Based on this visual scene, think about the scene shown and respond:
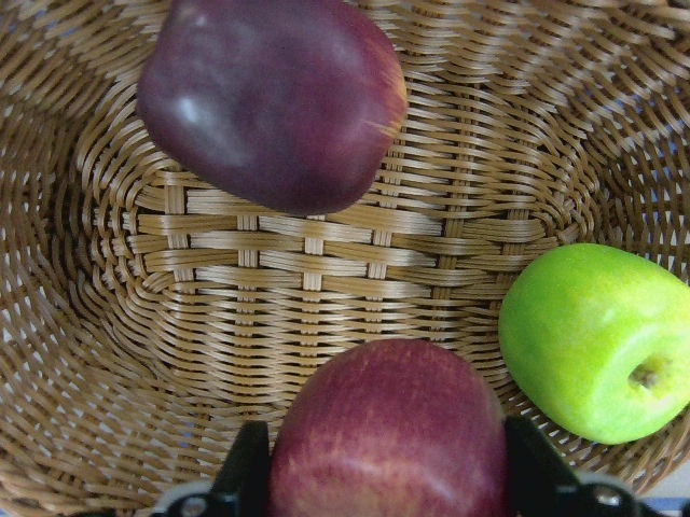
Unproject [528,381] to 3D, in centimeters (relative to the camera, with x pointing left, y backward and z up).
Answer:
(-7.8, -21.7, -5.3)

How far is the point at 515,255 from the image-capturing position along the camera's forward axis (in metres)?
0.249

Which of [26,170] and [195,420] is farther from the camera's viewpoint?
[195,420]

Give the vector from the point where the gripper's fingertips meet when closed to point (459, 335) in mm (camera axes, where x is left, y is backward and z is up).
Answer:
(-45, -94, 19)

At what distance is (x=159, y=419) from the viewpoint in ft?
0.746

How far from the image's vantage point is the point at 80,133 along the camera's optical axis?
0.682ft

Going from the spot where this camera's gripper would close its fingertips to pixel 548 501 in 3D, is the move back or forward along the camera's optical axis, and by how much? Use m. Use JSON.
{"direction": "back", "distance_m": 0.055}

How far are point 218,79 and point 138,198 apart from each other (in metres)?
0.090

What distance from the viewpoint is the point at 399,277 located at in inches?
9.54

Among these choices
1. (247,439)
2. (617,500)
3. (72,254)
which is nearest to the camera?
(617,500)

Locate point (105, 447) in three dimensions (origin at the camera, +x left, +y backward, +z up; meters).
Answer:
(0.099, -0.205, -0.078)

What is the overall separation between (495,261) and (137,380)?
18.0cm

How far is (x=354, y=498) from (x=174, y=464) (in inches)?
4.94

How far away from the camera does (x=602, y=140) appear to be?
238mm

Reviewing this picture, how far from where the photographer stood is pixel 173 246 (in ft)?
0.730

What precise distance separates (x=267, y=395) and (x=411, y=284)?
0.294ft

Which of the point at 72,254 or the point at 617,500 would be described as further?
the point at 72,254

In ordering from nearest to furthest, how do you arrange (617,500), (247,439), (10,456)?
1. (617,500)
2. (247,439)
3. (10,456)

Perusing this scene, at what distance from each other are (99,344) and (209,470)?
7.7 centimetres

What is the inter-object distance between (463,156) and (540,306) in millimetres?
77

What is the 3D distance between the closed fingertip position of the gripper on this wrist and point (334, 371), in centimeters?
2.8

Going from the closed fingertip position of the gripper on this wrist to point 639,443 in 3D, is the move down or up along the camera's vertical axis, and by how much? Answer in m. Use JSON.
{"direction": "down", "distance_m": 0.026}

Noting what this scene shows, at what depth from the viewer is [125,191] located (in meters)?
0.214

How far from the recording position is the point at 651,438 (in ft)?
0.744

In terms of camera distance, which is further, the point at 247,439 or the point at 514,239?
the point at 514,239

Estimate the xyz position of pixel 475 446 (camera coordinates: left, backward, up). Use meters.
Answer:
(-0.033, -0.129, -0.048)

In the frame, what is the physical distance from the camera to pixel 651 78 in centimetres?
20.3
